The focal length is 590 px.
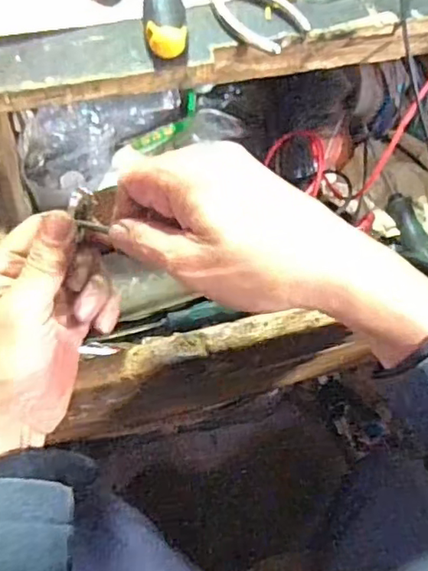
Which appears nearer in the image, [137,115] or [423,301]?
[423,301]

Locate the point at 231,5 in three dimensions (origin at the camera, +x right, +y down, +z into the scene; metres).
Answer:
(0.013, -0.200, 0.412)

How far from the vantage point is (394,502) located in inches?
22.45

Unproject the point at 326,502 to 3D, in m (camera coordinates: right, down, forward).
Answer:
(0.112, 0.213, 0.595)

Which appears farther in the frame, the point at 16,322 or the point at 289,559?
the point at 289,559

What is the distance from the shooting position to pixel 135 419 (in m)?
0.614

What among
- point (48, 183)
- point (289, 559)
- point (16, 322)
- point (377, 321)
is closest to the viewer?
point (377, 321)

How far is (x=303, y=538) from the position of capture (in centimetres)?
58.3

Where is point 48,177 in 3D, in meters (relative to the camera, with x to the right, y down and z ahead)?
(-0.144, -0.095, 0.521)

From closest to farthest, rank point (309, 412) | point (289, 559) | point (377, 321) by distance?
point (377, 321) < point (289, 559) < point (309, 412)

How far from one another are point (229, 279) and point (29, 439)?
0.157 m

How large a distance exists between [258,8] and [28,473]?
13.35 inches

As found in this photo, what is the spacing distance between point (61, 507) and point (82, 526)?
0.233 meters

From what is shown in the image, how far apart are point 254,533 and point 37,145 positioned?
1.370ft

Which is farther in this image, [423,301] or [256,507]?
[256,507]

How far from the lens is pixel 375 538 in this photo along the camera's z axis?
0.562 m

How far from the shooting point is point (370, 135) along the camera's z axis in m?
0.549

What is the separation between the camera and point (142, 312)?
1.610 feet

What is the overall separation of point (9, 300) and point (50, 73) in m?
0.159

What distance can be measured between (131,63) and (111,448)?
1.223ft

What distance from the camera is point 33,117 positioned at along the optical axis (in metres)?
0.526

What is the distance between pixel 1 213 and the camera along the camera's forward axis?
46.2 cm

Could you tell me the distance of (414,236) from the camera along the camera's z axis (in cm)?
49.5
